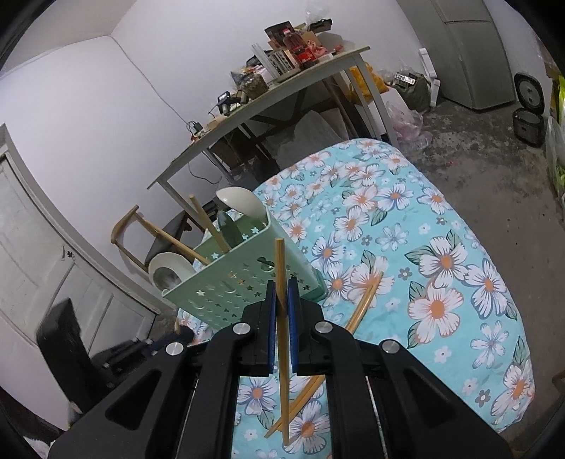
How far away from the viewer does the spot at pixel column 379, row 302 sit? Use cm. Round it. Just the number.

23

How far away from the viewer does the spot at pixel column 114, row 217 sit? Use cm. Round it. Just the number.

120

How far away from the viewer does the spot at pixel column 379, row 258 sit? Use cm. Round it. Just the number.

27

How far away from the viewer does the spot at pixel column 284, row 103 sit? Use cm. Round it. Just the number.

154

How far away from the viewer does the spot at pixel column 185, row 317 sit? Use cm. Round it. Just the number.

42

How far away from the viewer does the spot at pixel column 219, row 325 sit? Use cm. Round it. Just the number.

31

